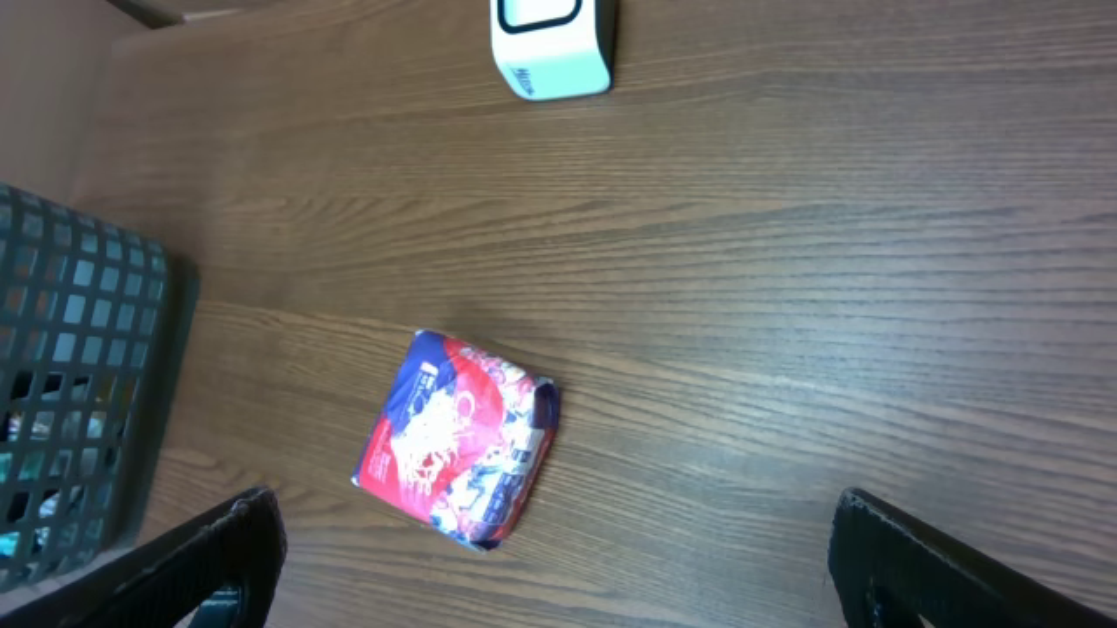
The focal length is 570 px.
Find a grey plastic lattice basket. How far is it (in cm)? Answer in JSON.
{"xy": [98, 295], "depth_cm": 51.8}
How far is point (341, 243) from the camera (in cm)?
56.7
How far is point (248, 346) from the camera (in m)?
0.597
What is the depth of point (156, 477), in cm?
61.5
